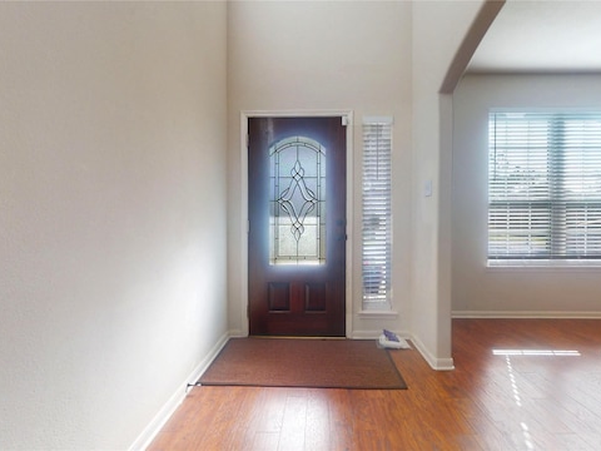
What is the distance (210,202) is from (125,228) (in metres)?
1.29

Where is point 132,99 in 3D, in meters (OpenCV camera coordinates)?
(-0.80, -0.60, 1.68)

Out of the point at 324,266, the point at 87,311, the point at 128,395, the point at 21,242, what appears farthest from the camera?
the point at 324,266

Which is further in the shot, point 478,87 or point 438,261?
point 478,87

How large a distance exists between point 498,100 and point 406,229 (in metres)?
2.07

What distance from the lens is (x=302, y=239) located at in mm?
3370

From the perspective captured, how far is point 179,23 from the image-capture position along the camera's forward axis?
2.24 meters

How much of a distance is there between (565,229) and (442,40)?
9.53 ft

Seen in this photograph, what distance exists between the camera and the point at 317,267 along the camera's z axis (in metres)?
3.35

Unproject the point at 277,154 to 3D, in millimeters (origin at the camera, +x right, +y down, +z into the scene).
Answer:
(-221, -695, 3371)

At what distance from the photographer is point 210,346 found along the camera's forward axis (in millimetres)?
2825

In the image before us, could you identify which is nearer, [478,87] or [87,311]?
[87,311]

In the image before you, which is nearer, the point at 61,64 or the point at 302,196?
the point at 61,64

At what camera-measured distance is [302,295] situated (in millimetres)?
3364

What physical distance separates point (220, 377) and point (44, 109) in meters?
2.00

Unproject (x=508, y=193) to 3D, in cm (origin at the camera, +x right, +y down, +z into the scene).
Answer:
(246, -38, 391)

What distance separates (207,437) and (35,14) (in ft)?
6.35

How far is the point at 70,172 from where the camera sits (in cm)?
128

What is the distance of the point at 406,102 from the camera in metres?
3.26

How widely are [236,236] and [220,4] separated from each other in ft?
7.10

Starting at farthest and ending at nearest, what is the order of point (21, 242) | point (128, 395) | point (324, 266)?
point (324, 266) → point (128, 395) → point (21, 242)

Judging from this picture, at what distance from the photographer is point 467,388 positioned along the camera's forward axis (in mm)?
2259

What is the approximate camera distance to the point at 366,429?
1.84 metres
